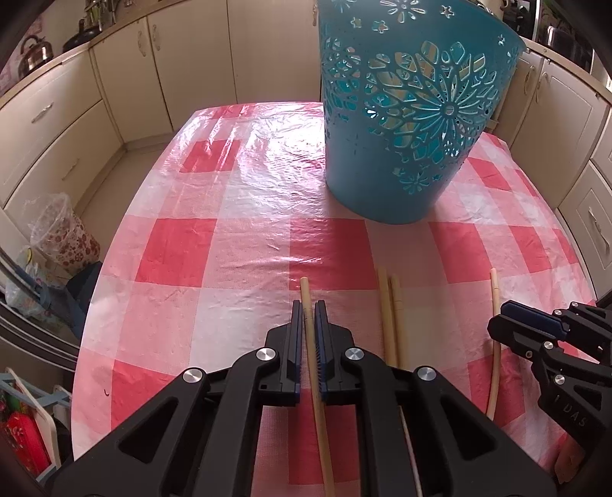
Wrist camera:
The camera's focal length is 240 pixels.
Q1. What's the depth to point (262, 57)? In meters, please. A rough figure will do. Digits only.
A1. 0.70

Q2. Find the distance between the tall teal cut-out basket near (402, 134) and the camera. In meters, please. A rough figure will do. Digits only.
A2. 0.10

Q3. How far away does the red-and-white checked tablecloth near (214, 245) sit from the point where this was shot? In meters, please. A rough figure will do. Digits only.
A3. 0.15

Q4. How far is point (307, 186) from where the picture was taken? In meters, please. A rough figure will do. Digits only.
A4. 0.19

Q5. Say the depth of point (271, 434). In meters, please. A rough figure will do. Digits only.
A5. 0.09

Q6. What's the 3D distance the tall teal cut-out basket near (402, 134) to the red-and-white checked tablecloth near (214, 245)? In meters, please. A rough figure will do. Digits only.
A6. 0.13

